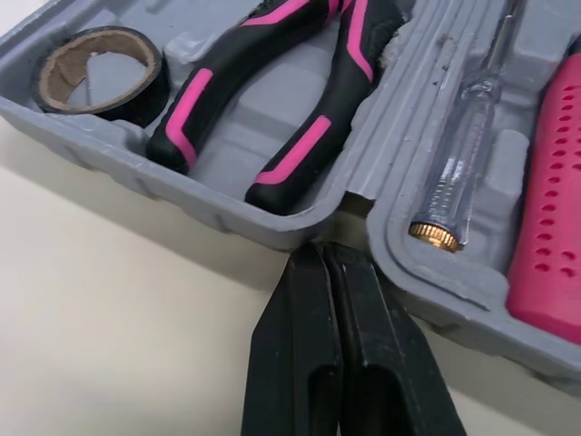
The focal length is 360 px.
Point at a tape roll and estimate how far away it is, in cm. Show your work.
Position in the image: (61, 70)
Edge pixels: (39, 62), (168, 82)
Size in the image = sqrt((168 - 39)^2 + (82 - 62)^2) = 131 px
Physical size: about 4.3 cm
Depth = focal length * physical size / size in the image = 360 * 4.3 / 131 = 11.8 cm
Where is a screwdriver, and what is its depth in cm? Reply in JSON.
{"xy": [440, 222], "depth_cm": 9.1}
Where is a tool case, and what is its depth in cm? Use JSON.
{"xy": [457, 291], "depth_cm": 7.7}
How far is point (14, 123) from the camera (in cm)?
10.8
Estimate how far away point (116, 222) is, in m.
0.10
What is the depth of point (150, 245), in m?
0.10
